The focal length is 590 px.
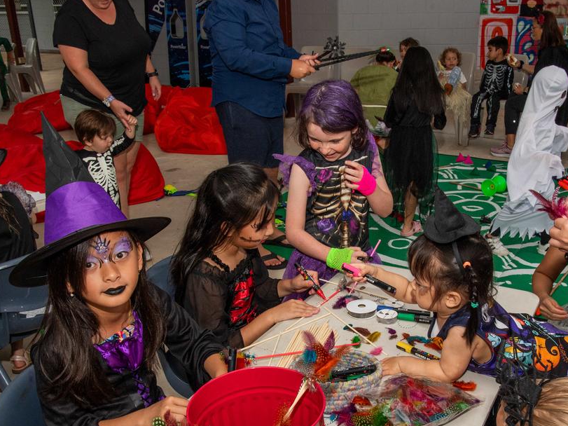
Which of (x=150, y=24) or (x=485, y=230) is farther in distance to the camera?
(x=150, y=24)

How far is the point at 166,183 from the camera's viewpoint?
630 centimetres

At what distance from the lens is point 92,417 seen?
165cm

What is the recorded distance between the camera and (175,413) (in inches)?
56.8

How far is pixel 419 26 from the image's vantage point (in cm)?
878

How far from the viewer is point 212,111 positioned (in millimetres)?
7616

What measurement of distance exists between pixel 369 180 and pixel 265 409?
1.30 m

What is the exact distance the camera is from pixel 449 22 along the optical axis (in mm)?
8815

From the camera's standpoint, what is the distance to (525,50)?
360 inches

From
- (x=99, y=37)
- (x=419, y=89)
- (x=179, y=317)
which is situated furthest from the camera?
(x=419, y=89)

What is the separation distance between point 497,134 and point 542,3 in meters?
2.69

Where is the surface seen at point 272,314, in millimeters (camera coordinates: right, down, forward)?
(-37, 347, 2028)

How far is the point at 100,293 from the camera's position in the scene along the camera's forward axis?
1623 millimetres

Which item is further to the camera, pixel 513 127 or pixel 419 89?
pixel 513 127

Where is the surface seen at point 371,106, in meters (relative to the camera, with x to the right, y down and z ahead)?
(0.92, -1.12, 6.17)

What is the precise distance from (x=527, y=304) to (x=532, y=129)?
278 cm

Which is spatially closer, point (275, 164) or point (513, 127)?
point (275, 164)

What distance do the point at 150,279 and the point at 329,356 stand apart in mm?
971

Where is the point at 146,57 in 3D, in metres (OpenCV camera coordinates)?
(-0.96, -1.10, 4.32)

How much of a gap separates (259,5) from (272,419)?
2.79m

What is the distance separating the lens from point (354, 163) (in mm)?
2438

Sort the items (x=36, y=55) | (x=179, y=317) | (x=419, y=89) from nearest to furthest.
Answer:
(x=179, y=317), (x=419, y=89), (x=36, y=55)

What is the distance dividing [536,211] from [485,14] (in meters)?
5.52
